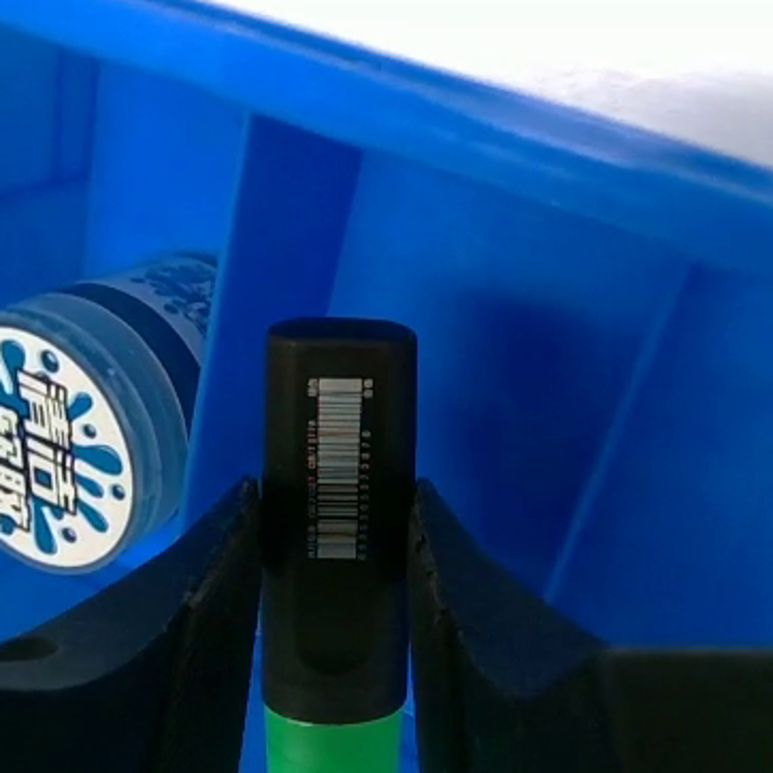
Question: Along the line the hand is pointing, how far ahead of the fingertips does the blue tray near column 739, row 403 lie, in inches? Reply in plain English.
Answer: Close to 1.6 inches.

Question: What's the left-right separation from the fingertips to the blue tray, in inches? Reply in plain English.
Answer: 3.6 inches right to line up with the blue tray.

